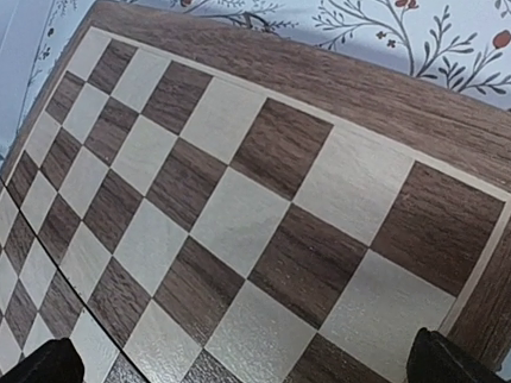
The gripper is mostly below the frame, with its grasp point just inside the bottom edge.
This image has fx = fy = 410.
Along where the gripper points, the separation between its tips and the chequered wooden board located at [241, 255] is 0.047 m.
